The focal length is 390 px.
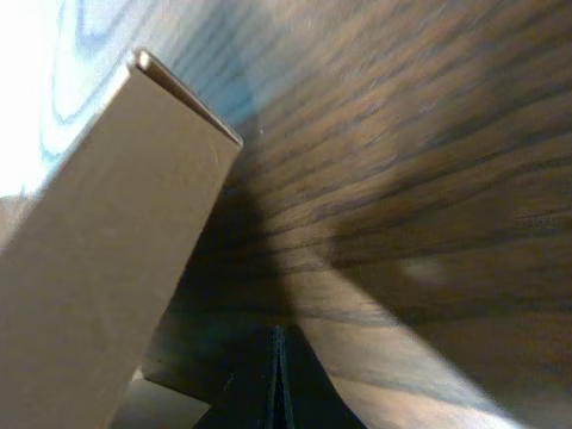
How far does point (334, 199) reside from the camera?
0.109 meters

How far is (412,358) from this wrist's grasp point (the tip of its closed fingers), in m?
0.033

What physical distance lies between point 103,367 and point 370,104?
0.289ft

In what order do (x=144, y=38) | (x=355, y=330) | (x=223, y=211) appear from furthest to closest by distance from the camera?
1. (x=144, y=38)
2. (x=223, y=211)
3. (x=355, y=330)

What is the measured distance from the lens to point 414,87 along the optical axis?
0.280 ft

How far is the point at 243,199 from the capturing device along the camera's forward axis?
0.142m

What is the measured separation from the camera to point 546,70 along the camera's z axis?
2.63 inches

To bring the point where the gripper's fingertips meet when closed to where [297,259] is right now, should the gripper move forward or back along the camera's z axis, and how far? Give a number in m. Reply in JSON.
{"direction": "forward", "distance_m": 0.030}

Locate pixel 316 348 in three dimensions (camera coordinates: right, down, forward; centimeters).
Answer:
(1.0, 4.3, 12.5)

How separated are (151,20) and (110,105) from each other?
0.341 ft

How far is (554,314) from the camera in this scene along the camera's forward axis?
0.072 meters

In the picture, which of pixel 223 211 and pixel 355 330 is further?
pixel 223 211

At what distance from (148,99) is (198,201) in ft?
0.096

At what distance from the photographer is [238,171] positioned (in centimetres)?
14.1

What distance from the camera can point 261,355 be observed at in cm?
7.7

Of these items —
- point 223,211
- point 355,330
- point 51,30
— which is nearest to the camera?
point 355,330

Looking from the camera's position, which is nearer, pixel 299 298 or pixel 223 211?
pixel 299 298

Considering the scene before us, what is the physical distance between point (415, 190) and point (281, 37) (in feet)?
0.200

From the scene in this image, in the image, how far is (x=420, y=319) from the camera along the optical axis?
0.094 metres

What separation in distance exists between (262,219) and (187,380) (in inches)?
4.89

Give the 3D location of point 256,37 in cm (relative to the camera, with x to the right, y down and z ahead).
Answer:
(-0.9, -5.6, 12.2)

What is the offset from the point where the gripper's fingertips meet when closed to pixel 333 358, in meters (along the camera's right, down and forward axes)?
(0.016, 0.010, 0.025)

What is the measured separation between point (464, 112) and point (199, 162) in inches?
2.62

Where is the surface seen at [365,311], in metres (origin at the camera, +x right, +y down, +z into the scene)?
(0.022, 0.027, 0.107)

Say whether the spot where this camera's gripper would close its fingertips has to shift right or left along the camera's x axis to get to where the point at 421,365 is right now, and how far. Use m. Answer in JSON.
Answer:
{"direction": "right", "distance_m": 0.035}

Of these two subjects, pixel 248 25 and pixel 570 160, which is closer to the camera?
pixel 570 160

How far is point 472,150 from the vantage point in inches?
3.09
